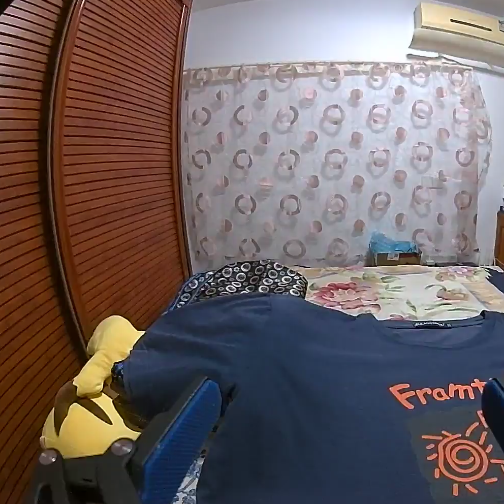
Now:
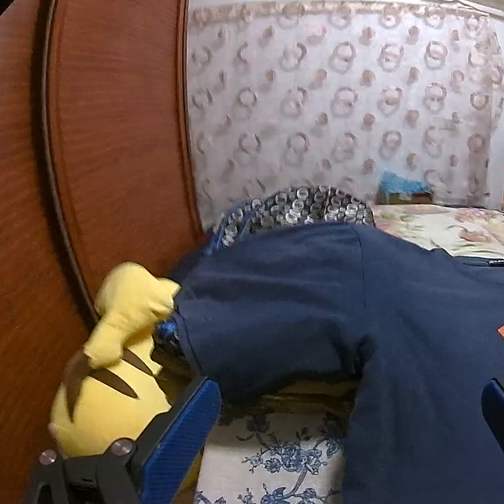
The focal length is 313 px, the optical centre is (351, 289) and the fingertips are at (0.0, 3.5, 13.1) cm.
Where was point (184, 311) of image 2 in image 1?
[132, 357]
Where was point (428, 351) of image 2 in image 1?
[305, 405]
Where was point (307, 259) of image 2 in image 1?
[225, 325]
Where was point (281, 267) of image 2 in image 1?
[206, 330]
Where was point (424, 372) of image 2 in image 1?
[293, 420]
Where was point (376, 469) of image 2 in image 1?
[221, 498]
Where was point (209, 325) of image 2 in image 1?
[144, 367]
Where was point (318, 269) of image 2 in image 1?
[231, 333]
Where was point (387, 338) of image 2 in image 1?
[260, 392]
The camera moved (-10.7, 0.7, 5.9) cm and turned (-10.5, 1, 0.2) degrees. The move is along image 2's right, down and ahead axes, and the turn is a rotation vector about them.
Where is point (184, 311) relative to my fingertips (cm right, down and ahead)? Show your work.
In image 1: (132, 357)
Lens distortion: too large to triangulate
Estimated depth ~ 20.6 cm
Right of the camera ~ -12.2 cm
Down from the camera ~ 1.6 cm
From the fingertips = (right, down, depth) - fingertips = (-12.2, 1.6, 20.6) - (0.0, 3.5, 13.1) = (-12.2, -1.9, 7.5) cm
Between the fingers? no
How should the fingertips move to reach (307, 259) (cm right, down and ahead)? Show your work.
In image 1: (225, 325)
Lens distortion: too large to triangulate
Estimated depth ~ 26.2 cm
Right of the camera = (x - centre x) * depth / focal length = (307 - 351) * 26.2 / 313 = -3.7 cm
Down from the camera = (y - centre y) * depth / focal length = (259 - 289) * 26.2 / 313 = -2.5 cm
From the fingertips = (right, down, depth) - fingertips = (-3.7, -2.5, 26.2) - (0.0, 3.5, 13.1) = (-3.7, -6.0, 13.1) cm
Between the fingers? no
